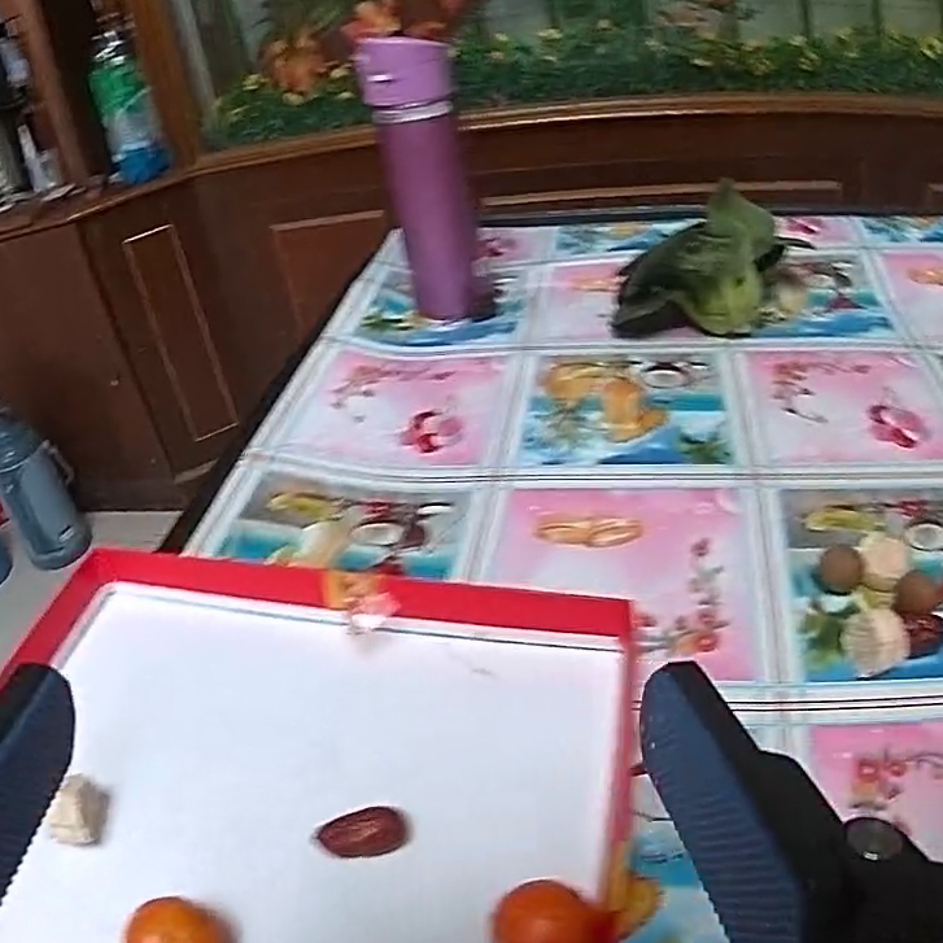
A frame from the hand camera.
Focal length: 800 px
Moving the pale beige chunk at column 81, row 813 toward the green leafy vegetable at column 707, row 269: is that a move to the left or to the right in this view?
right
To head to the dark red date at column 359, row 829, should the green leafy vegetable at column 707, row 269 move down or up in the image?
down
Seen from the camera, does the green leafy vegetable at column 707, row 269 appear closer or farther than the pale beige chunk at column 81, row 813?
farther
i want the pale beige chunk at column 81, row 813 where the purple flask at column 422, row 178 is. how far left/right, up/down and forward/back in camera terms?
right 15.2 centimetres, up 33.8 centimetres, forward 29.1 centimetres
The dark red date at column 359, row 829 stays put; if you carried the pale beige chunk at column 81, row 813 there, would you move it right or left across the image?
right
